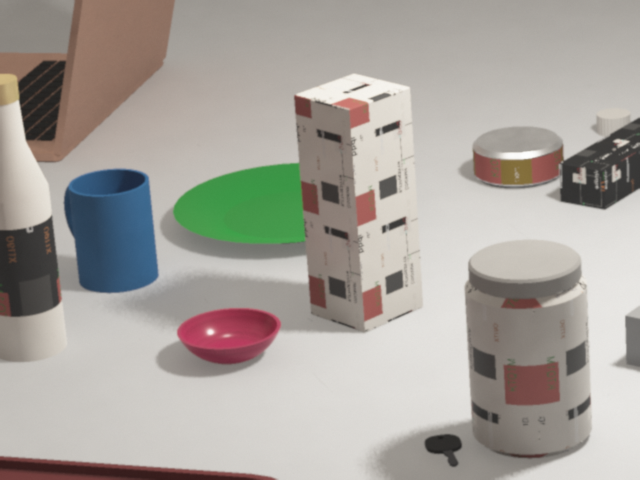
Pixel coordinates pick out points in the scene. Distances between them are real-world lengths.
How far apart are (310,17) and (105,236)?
83.6 cm

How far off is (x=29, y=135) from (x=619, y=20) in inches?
27.67

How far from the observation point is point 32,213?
6.572 feet

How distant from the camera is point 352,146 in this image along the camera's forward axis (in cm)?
199.1

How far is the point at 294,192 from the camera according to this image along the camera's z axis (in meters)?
2.362

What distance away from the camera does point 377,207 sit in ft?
6.647

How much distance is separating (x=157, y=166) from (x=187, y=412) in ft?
1.913

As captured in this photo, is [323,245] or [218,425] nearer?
[218,425]

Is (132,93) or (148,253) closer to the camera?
(148,253)

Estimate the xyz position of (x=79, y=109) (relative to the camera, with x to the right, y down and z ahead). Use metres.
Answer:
(-0.241, -0.131, 2.520)

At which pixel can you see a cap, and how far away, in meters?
[611,120], 2.450 meters

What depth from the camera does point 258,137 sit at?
2533 millimetres

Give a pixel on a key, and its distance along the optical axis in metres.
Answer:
(444,446), 1.835 metres

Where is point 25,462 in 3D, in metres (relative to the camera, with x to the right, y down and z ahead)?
(-0.216, 0.163, 1.845)

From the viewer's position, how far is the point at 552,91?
260.4 cm

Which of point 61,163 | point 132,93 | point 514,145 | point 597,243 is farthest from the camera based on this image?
point 132,93

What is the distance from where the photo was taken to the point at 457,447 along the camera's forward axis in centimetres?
183.2

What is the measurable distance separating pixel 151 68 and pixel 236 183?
1.343ft

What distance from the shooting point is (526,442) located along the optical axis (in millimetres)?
1803
